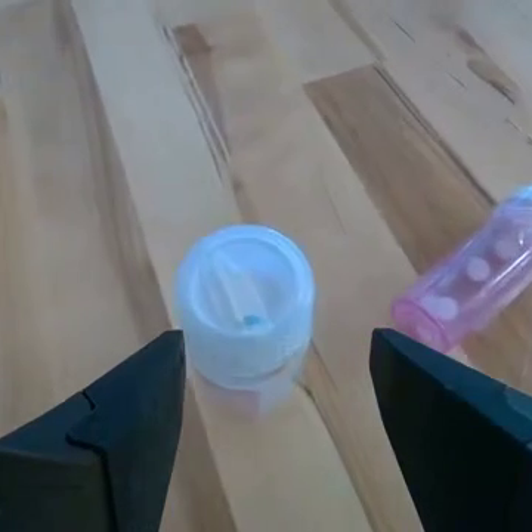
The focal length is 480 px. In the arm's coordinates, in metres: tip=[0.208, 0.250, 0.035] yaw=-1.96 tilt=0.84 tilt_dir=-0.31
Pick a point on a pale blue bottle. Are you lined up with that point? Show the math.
Pale blue bottle: at (244, 303)
Going straight down, the gripper lands at: (285, 347)
Gap right in the image: about -0.008 m
Gap up in the image: about 0.007 m
Image right, in the arm's axes = (cos(yaw), sin(yaw)) = (cos(-1.96), sin(-1.96)) = (-0.379, -0.925)
Image up, in the arm's axes = (-sin(yaw), cos(yaw)) = (0.925, -0.379)
Move = gap right * image right + gap up * image up = -0.008 * (-0.379, -0.925) + 0.007 * (0.925, -0.379) = (0.010, 0.005) m
Target = tip + move = (0.208, 0.250) + (0.010, 0.005) = (0.218, 0.255) m
Length of the move = sqrt(0.010^2 + 0.005^2) = 0.011 m
Lined up (within 0.02 m)? 0.011 < 0.02, so yes
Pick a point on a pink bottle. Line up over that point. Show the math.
Pink bottle: at (485, 272)
Going straight down, the gripper lands at: (285, 347)
Gap right in the image: about 0.065 m
Gap up in the image: about 0.034 m
Image right, in the arm's axes = (cos(yaw), sin(yaw)) = (cos(-1.96), sin(-1.96)) = (-0.379, -0.925)
Image up, in the arm's axes = (-sin(yaw), cos(yaw)) = (0.925, -0.379)
Move = gap right * image right + gap up * image up = 0.065 * (-0.379, -0.925) + 0.034 * (0.925, -0.379) = (0.007, -0.073) m
Target = tip + move = (0.208, 0.250) + (0.007, -0.073) = (0.215, 0.177) m
Length of the move = sqrt(0.007^2 + (-0.073)^2) = 0.073 m
Lined up already (within 0.02 m)? 0.073 >= 0.02, so no
